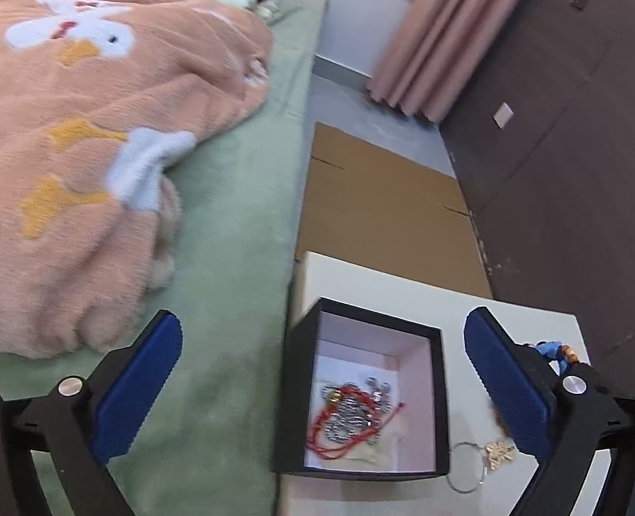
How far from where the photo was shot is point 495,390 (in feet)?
0.290

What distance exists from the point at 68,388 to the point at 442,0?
5.389 feet

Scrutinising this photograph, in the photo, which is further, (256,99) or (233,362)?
(256,99)

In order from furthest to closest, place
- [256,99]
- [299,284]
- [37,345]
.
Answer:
[256,99] → [299,284] → [37,345]

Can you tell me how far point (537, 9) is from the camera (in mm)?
1033

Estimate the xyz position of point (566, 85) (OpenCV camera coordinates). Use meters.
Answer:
(0.877, -0.570, 0.903)

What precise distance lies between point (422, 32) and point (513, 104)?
49.9 cm

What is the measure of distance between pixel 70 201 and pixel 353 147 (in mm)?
1245

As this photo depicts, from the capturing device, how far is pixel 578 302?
2.510 feet

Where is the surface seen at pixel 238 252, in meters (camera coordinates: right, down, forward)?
(-0.071, -0.004, 0.313)

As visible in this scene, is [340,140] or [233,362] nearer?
[233,362]

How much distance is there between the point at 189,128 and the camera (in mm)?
317

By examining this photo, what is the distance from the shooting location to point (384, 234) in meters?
1.095

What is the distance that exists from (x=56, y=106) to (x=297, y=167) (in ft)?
0.958

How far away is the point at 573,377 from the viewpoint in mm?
68

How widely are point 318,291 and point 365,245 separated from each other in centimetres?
73.5

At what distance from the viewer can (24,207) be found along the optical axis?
0.538 feet

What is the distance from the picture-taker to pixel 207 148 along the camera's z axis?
0.374 m

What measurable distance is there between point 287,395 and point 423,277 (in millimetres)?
881

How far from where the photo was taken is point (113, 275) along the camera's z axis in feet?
0.686

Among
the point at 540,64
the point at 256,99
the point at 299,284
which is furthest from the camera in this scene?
the point at 540,64

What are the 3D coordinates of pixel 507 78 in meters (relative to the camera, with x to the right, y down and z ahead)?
(0.830, -0.751, 1.225)

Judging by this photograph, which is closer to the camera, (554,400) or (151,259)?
(554,400)
